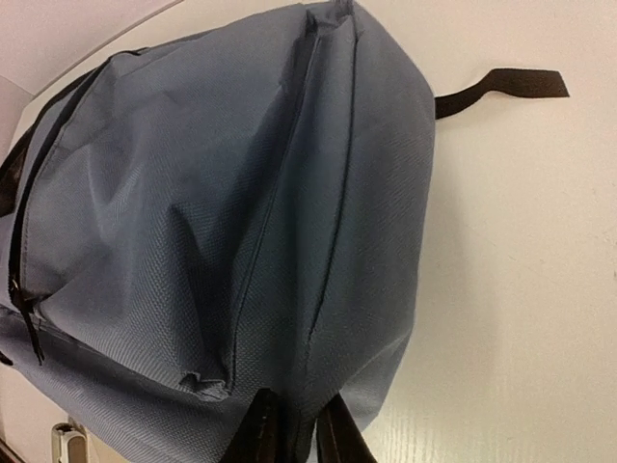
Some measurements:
Measured from the camera, the bag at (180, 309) is 12.1 cm away.
In the end effector frame, the vertical misalignment between the approach axis and the bag is 0.7 cm up.
The side offset from the fingertips to the bag works out to 4.9 cm left.
